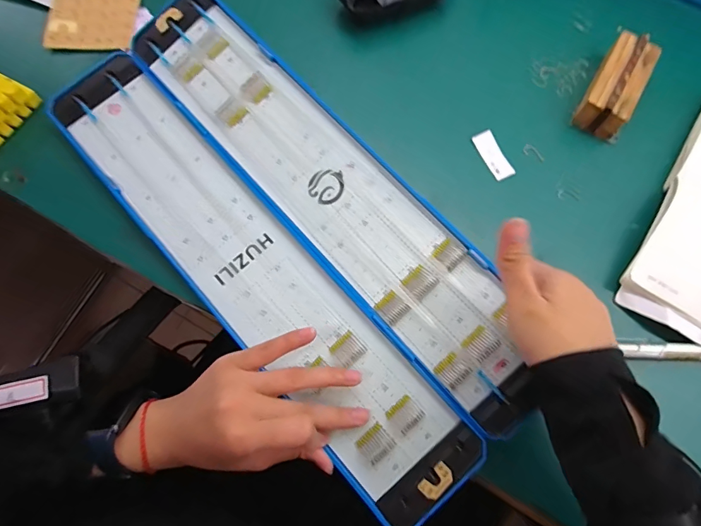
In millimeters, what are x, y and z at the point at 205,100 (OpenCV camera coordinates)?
(-124, -139, 375)

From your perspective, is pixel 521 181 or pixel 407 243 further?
pixel 521 181

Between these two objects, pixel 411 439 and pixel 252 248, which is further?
pixel 252 248

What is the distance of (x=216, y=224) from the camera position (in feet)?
1.137

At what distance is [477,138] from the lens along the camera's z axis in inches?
15.42

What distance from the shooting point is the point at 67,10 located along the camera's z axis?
0.423 meters

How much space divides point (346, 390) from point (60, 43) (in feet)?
1.368

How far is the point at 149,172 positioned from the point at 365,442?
282mm

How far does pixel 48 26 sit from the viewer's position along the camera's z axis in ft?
1.352

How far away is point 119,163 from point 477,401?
0.346 m

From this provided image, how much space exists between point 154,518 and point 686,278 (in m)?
0.443

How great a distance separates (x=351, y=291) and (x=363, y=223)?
54 millimetres

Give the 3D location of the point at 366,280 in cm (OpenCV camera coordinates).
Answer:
(1.3, 1.4, 32.5)

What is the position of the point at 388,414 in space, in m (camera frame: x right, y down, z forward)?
(0.027, 0.107, 0.296)

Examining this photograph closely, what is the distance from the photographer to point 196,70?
15.02 inches

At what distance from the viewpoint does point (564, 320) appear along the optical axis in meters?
0.242

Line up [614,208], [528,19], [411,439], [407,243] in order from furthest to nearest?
[528,19], [614,208], [407,243], [411,439]

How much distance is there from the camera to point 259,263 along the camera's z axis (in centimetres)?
33.7

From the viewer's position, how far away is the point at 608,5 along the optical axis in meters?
0.455

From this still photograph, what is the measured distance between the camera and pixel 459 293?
1.022 ft

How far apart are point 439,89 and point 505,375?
270mm

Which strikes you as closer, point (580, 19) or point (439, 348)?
point (439, 348)

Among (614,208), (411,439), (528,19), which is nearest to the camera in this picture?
(411,439)
